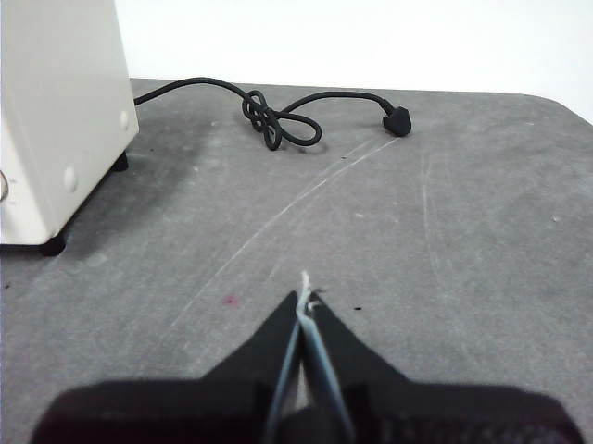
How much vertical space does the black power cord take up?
approx. 3.9cm
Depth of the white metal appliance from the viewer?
approx. 30.5cm
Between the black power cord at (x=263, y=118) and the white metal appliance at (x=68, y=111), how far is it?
approx. 24.9cm
